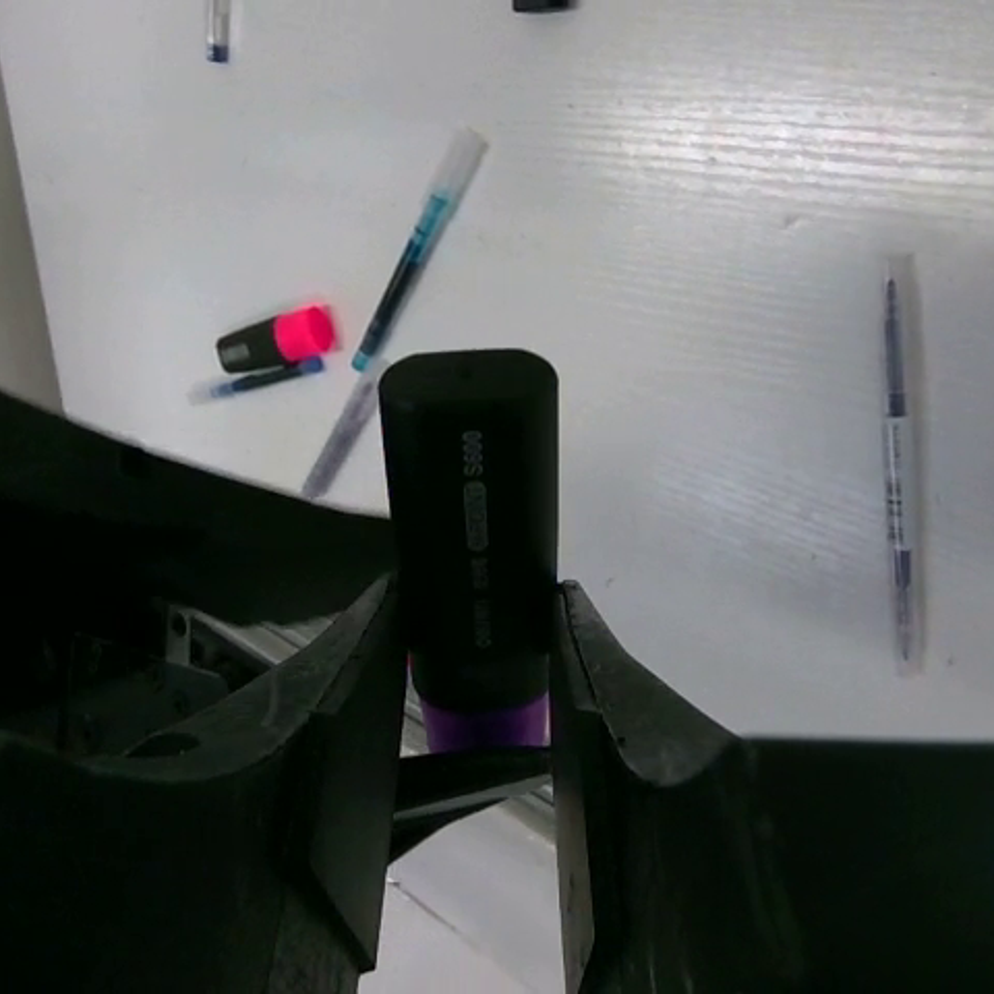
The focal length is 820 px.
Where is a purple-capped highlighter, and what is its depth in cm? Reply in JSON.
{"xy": [466, 415], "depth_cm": 10.9}
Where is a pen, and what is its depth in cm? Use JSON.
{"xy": [466, 145], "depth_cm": 35.7}
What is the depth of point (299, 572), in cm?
16.5
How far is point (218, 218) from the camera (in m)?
0.484
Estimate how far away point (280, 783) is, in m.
0.063
